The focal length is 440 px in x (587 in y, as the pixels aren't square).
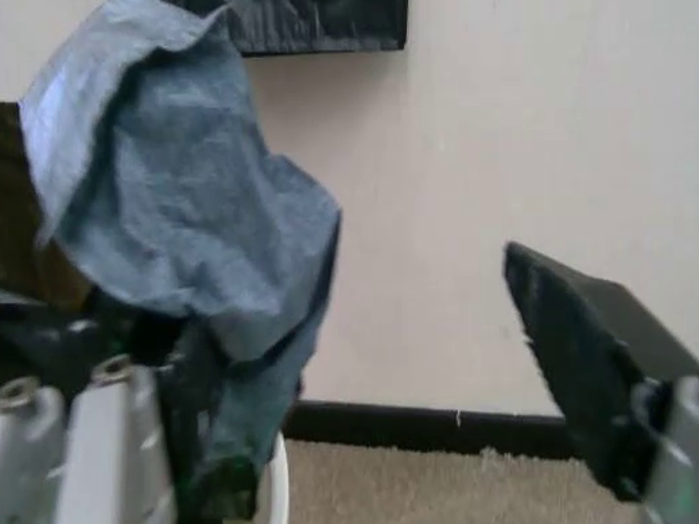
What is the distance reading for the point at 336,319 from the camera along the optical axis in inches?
21.79

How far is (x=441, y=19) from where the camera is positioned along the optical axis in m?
0.437

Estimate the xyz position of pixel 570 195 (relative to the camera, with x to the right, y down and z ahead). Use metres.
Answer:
(0.234, -0.052, 0.480)

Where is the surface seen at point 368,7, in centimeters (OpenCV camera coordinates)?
(1.7, -17.8, 41.2)

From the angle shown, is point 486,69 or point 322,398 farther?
point 322,398

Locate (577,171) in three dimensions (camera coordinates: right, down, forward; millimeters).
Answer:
(237, -70, 471)

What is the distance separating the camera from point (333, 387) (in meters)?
0.585

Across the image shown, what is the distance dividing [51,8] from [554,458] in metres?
0.721

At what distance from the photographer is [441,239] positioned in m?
0.507

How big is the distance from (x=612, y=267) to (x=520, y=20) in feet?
0.749

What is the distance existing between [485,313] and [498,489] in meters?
0.170

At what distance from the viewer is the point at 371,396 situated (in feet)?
1.915

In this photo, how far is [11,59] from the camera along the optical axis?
485mm

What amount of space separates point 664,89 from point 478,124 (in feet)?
0.568

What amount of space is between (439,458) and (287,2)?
0.452 meters

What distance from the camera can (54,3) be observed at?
0.462m

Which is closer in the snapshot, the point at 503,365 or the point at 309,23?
the point at 309,23

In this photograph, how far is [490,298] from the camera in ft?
1.720

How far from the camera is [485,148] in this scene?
1.548ft

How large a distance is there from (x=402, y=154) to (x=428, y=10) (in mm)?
110
